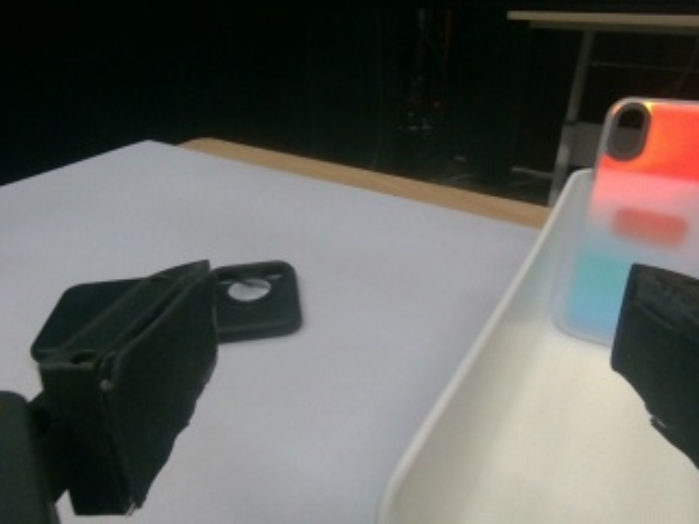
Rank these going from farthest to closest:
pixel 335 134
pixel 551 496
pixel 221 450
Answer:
pixel 335 134, pixel 221 450, pixel 551 496

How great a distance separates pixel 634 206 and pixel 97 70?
129.1 cm

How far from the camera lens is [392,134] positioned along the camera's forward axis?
1.645 metres

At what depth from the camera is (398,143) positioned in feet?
5.690

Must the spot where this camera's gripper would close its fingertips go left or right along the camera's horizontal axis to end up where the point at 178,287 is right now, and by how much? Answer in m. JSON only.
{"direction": "left", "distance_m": 0.042}

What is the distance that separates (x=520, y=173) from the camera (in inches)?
83.58

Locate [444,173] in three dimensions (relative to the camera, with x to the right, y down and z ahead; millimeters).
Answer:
(444, -412, 2194)

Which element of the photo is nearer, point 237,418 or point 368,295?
point 237,418

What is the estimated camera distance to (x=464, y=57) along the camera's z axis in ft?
6.087

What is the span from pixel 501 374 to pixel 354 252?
215 millimetres

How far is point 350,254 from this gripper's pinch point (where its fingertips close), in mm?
282

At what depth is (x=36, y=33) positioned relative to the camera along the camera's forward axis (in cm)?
104.4

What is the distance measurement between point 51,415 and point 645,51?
6.517 ft

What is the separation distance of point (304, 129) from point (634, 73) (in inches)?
45.94

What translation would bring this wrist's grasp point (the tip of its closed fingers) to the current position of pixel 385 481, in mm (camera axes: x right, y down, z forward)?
(4, 95, 105)

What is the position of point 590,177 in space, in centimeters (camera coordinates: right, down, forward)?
(14.9, -5.2, 28.7)

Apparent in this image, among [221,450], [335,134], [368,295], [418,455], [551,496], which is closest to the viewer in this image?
[418,455]

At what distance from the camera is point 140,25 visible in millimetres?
1270

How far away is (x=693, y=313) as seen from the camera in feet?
0.242

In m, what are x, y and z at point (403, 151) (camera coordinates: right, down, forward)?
(0.206, -0.421, 1.805)

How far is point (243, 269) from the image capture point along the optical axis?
358 millimetres

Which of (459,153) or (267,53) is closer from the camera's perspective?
(267,53)

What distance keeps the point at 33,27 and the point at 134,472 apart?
4.217 ft

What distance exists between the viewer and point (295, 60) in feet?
4.944

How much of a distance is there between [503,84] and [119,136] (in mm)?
1257

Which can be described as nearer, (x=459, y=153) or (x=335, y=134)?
(x=335, y=134)

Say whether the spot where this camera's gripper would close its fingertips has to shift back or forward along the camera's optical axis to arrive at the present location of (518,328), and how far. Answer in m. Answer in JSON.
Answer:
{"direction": "forward", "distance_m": 0.101}
